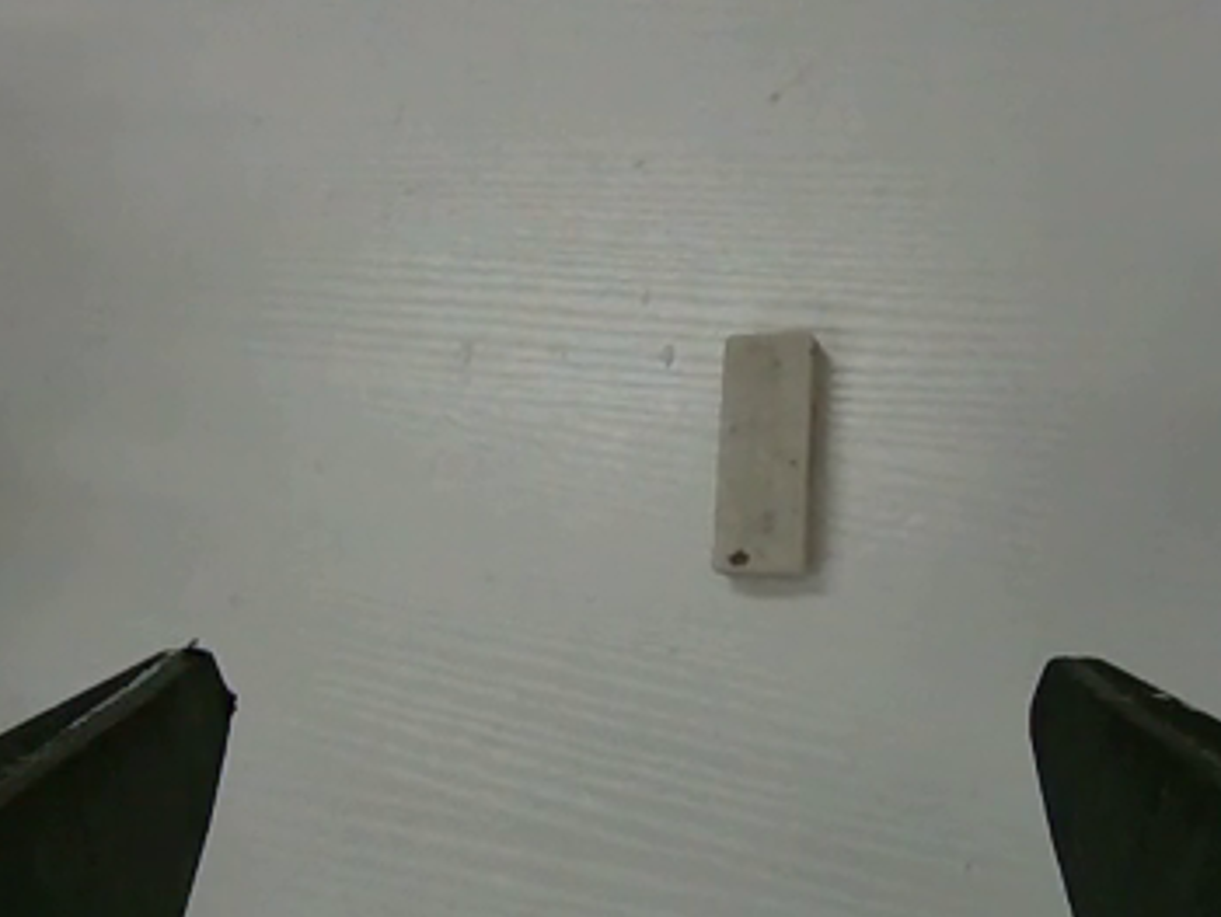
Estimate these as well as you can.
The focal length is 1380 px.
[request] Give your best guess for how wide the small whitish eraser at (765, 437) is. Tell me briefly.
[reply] Around 2.0 centimeters, I'd say.
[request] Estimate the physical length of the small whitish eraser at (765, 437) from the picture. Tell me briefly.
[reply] Roughly 5.5 centimeters.
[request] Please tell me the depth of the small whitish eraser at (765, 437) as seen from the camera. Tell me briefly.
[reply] Around 30.4 centimeters.
